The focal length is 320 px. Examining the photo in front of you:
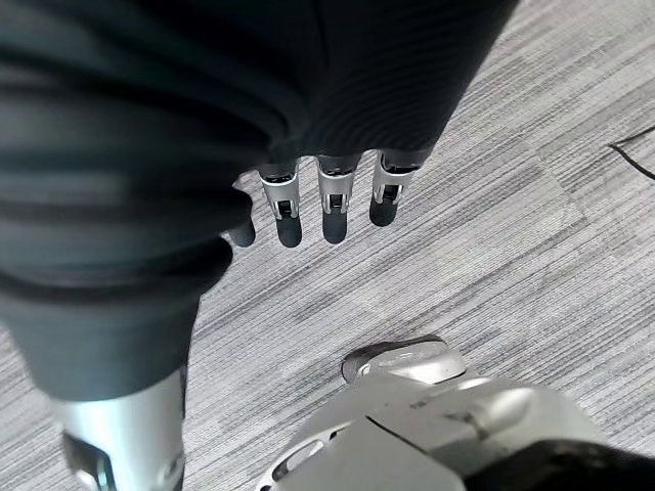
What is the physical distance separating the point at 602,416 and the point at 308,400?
1.587ft

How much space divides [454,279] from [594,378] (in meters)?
0.266

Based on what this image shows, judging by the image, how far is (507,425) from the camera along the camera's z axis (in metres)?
0.082

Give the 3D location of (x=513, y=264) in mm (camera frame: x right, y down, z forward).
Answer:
(342, 6, 551)

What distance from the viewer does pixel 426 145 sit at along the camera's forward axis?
107 mm

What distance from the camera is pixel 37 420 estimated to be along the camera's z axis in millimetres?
610

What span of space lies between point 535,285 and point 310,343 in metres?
0.392

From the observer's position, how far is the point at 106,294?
0.191 ft

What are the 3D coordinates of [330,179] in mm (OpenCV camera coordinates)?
(9, -40, 160)

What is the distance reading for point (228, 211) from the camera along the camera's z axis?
0.221 feet

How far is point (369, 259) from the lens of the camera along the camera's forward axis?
57.7cm

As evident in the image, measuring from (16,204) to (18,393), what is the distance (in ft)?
2.639

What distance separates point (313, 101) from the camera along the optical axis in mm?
73

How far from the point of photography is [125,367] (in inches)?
2.69

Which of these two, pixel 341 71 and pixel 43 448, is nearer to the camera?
pixel 341 71

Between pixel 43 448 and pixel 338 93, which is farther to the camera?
pixel 43 448

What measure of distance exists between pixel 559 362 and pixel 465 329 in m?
0.151

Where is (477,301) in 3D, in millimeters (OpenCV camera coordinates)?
(287, 70, 564)

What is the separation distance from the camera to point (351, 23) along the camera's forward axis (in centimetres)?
5.7

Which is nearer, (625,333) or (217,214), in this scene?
(217,214)

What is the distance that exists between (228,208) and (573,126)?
0.709 meters
